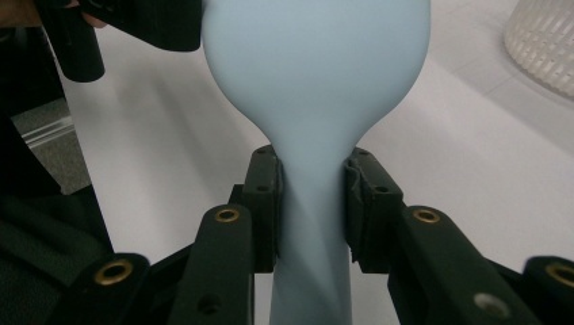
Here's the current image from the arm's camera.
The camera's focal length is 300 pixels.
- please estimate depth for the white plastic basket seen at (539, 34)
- about 0.214 m
